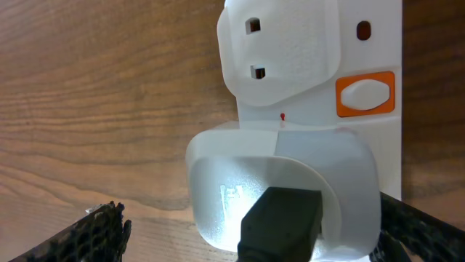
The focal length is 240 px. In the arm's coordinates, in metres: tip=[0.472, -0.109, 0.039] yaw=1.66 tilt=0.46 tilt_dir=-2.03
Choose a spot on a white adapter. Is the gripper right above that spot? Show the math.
White adapter: pixel (310, 51)
Going straight down, the gripper lands at: (229, 216)
Gap right in the image ≈ 0.025 m
Gap up in the image ≈ 0.065 m
Image right, in the arm's axes = (cos(yaw), sin(yaw)) = (cos(1.66), sin(1.66)) = (-0.089, 0.996)
Image up, in the arm's axes = (-sin(yaw), cos(yaw)) = (-0.996, -0.089)
Move = gap right * image right + gap up * image up = 0.025 * (-0.089, 0.996) + 0.065 * (-0.996, -0.089) = (-0.067, 0.019) m
Target = tip + move = (0.472, -0.109) + (-0.067, 0.019) = (0.405, -0.090) m
Distance to move = sqrt((-0.067)^2 + 0.019^2) = 0.070 m
Lined up (within 0.02 m)? 0.070 >= 0.02, so no
